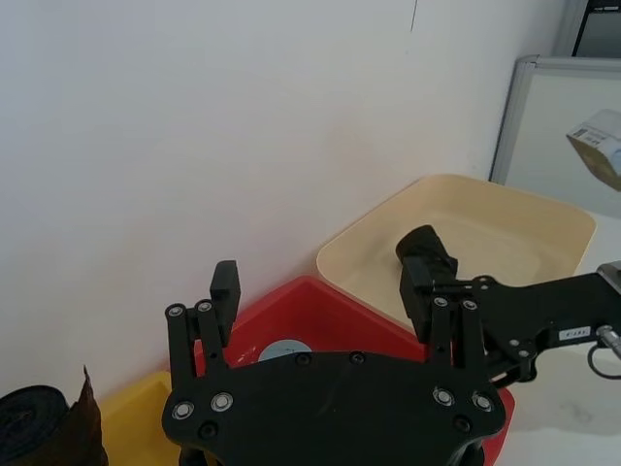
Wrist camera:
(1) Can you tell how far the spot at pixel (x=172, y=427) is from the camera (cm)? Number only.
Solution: 9.9
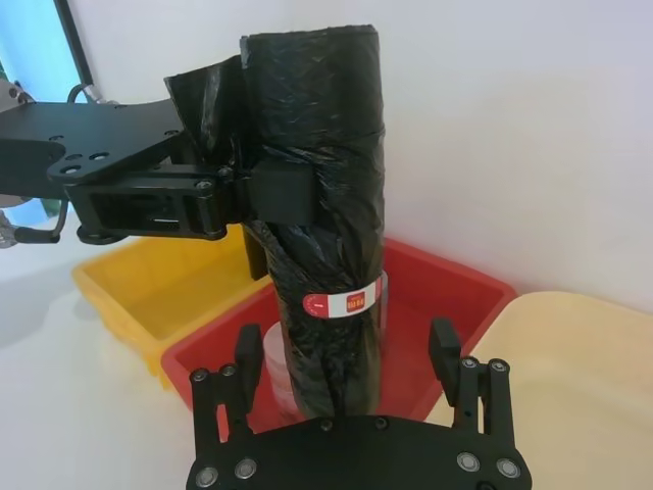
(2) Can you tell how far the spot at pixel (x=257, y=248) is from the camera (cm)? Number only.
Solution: 44.8
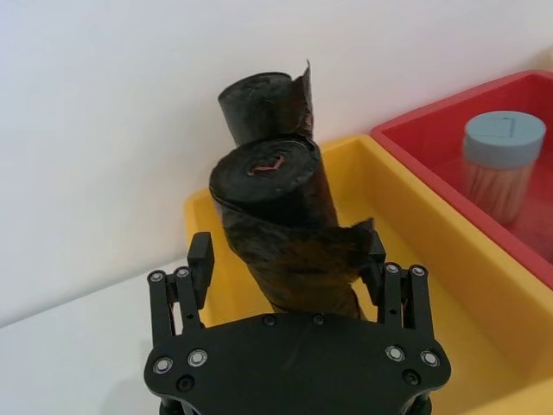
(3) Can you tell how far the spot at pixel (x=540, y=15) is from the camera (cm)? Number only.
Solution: 33.4
